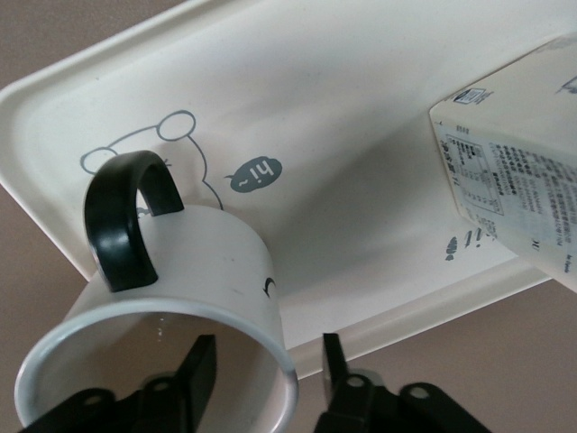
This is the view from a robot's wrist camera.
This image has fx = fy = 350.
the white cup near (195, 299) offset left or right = 0.02 meters to the left
